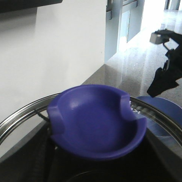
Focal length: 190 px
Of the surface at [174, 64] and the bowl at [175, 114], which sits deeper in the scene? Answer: the bowl at [175, 114]
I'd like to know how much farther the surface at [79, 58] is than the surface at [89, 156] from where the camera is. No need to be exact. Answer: 55 cm
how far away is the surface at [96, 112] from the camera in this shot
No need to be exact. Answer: 12 cm
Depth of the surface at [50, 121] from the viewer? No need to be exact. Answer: 10 cm
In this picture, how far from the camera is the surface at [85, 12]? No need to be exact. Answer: 59 cm
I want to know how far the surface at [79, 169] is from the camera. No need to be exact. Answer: 16 cm
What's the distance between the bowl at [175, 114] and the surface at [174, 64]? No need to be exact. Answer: 14 cm
